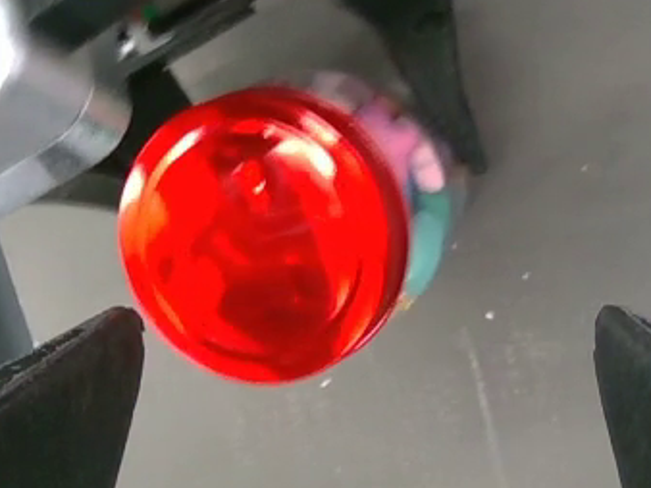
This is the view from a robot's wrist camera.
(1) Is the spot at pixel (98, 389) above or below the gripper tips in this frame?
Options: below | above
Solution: below
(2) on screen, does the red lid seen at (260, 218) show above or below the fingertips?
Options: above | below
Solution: above
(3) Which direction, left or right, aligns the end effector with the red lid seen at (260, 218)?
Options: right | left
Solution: left
